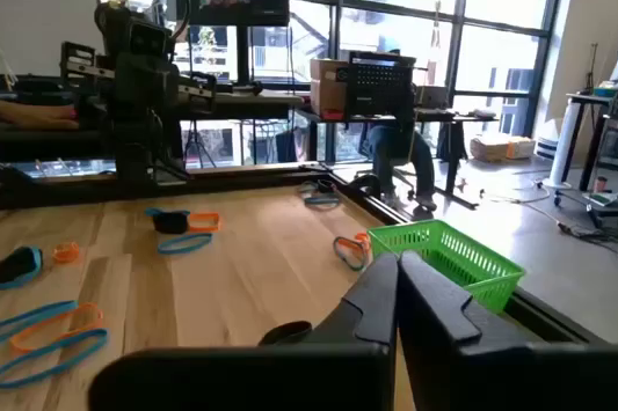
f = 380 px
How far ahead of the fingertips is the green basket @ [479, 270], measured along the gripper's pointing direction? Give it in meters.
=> Around 0.284 meters to go.
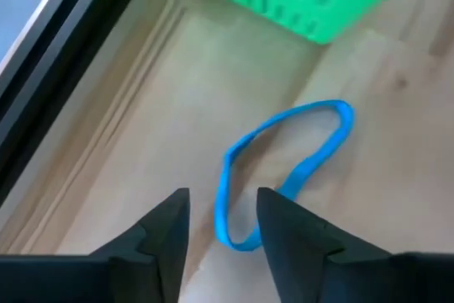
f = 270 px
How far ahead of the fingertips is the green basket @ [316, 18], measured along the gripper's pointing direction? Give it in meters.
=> Around 0.013 meters to go.
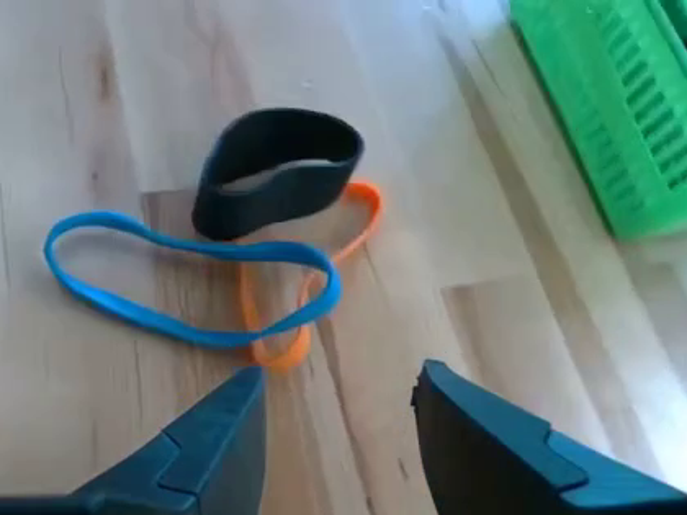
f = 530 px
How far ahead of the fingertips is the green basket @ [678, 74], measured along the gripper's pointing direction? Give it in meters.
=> Around 0.091 meters to go.
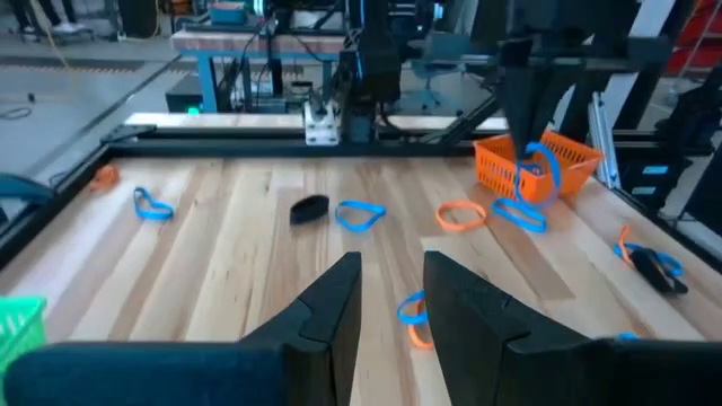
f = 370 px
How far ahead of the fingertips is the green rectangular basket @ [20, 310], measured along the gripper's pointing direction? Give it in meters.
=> Around 0.104 meters to go.
